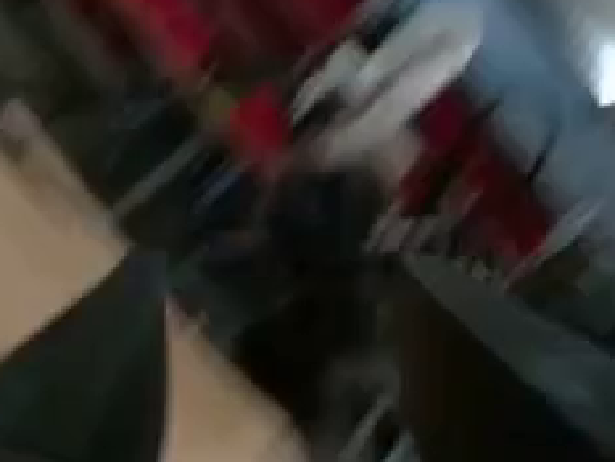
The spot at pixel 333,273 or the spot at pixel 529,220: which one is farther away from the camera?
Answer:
I think the spot at pixel 529,220.
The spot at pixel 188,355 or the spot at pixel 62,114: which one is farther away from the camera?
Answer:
I think the spot at pixel 62,114.
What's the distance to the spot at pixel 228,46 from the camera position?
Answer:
About 11.8ft from the camera.
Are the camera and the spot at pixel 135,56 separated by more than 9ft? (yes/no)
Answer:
Yes
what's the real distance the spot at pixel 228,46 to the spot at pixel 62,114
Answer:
About 2.5ft apart.
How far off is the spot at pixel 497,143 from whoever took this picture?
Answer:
Close to 12.6ft.
